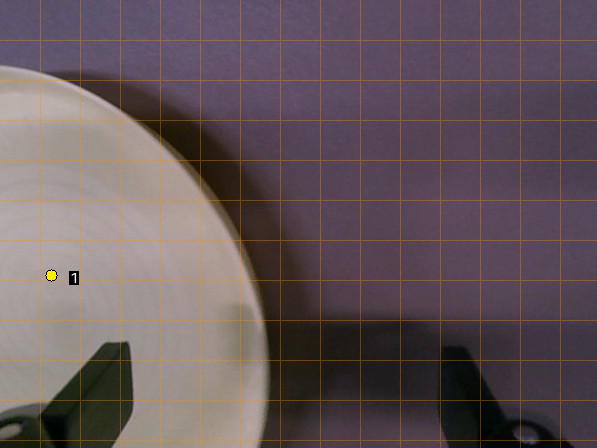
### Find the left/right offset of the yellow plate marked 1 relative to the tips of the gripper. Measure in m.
Left by 0.089 m.

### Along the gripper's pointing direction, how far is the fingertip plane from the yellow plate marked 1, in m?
0.029 m.

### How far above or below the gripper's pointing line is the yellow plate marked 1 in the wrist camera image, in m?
Up by 0.018 m.

